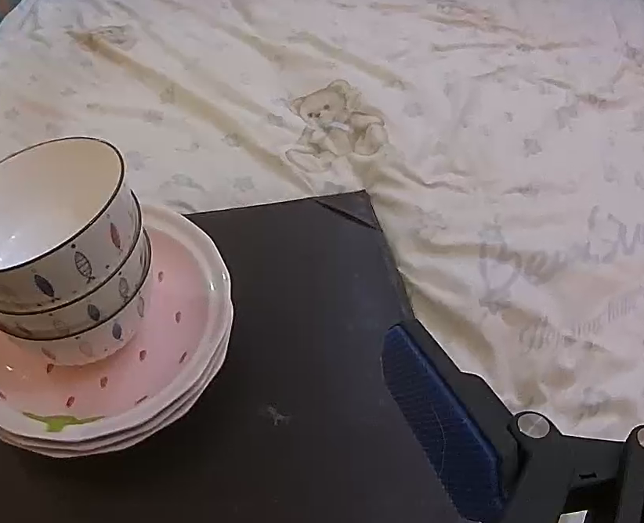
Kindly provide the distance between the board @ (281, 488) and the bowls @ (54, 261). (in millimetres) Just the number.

178

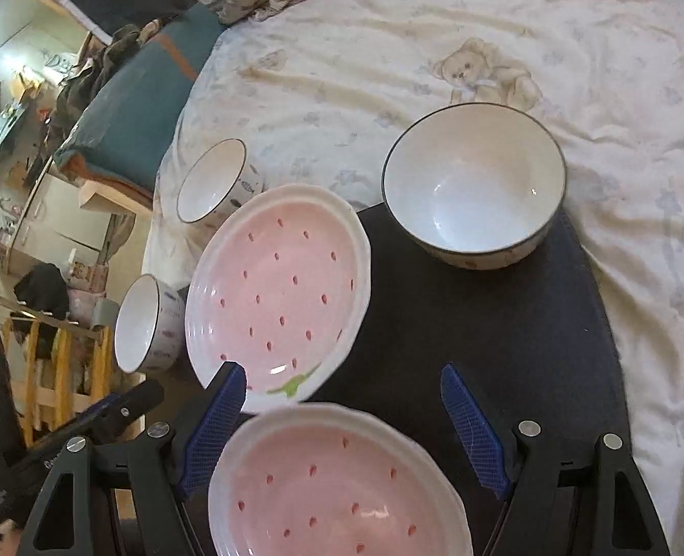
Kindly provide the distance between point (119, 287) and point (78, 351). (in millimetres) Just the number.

519

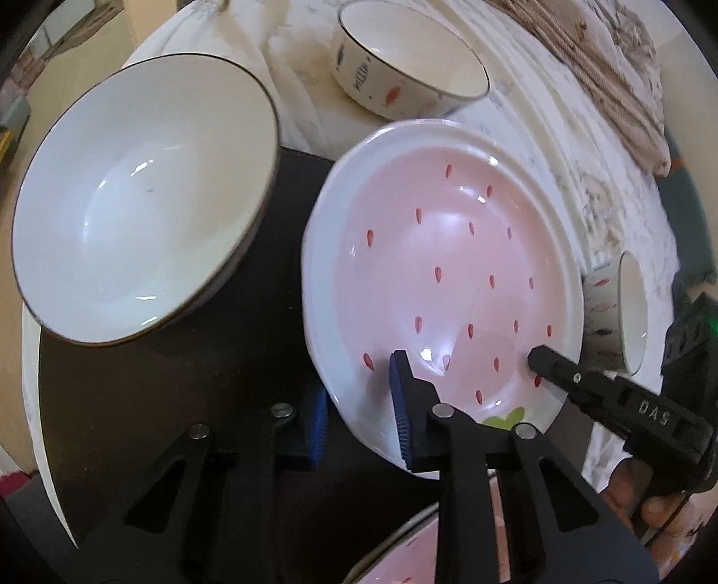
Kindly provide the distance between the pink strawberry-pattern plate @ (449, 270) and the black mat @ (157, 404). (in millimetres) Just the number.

169

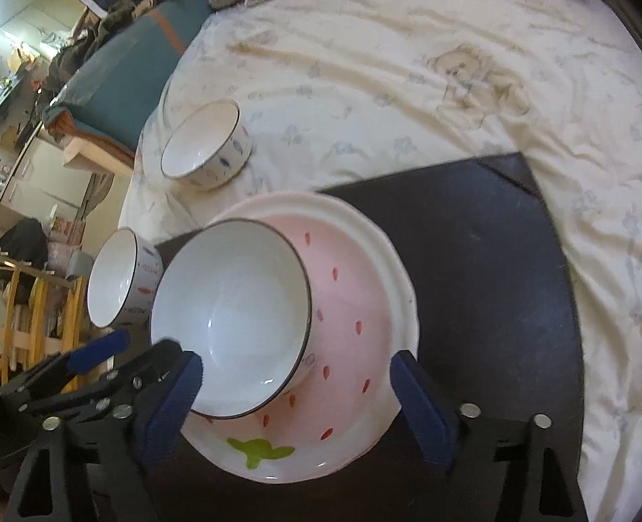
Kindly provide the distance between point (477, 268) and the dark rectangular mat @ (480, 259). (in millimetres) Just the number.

7

